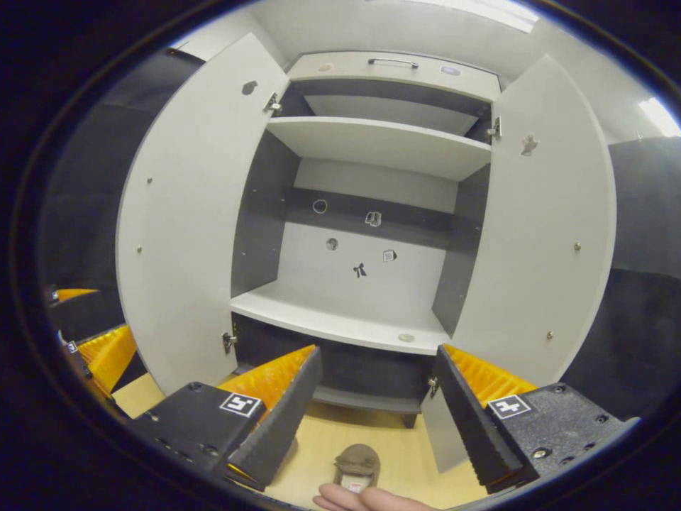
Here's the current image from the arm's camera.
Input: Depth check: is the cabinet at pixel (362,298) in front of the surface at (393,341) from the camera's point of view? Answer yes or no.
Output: no
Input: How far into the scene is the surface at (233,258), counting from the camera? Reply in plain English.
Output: The surface at (233,258) sits about 46cm away.
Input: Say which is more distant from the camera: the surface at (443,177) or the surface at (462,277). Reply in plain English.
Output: Probably the surface at (443,177).
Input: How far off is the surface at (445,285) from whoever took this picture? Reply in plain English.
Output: Somewhere near 54cm.
